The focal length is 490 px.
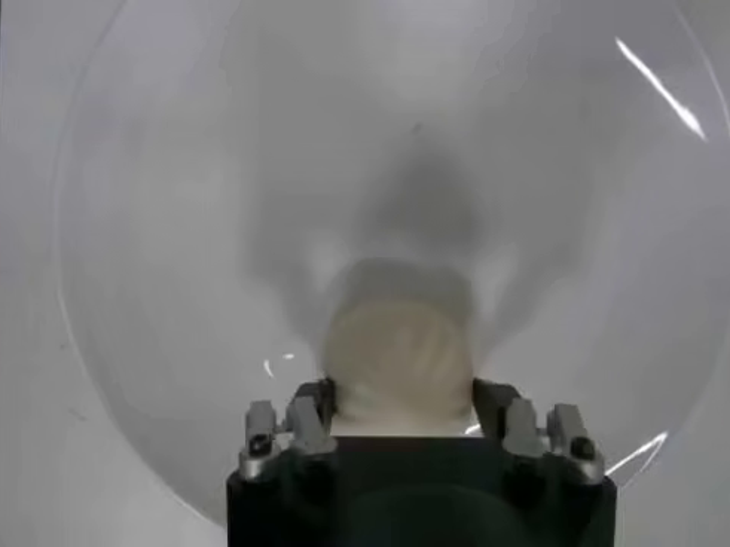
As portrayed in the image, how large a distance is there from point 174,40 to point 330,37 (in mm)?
67

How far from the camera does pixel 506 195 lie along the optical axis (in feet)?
0.782

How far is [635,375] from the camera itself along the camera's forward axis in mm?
238

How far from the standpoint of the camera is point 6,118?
0.233 meters

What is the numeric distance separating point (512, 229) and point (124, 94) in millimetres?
184

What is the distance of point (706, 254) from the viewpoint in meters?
0.231

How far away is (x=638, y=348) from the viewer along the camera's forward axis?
23.8 centimetres

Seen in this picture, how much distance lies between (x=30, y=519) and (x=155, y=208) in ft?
0.558

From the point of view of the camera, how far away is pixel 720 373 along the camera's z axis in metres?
0.253

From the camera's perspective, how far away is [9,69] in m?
0.232

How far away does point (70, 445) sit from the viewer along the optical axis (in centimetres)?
24.5

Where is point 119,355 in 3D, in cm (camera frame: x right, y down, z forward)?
(-10.8, 3.7, 22.1)

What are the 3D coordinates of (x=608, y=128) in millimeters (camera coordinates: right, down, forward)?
(117, -69, 232)

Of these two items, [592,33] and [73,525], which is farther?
[73,525]

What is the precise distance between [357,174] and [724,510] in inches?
10.53

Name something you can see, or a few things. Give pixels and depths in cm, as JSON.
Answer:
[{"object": "white plate", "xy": [199, 223], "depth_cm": 22.8}]

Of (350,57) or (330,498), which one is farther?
(350,57)

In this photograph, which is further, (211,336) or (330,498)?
(211,336)
